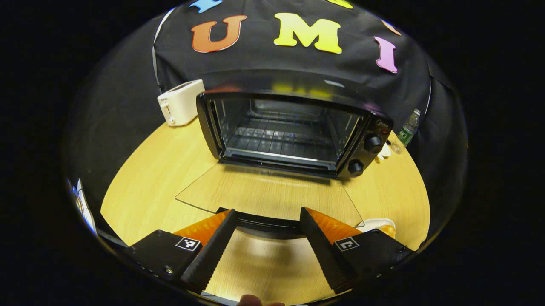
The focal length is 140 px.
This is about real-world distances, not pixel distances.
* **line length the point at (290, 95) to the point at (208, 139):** 7.0 inches
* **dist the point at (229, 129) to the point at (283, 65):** 18.5 inches
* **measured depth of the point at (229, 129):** 11.0 inches
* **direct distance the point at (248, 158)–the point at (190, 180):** 5.8 inches
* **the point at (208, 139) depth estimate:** 9.7 inches
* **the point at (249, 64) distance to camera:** 18.8 inches
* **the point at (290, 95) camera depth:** 6.4 inches
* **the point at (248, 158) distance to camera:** 10.8 inches
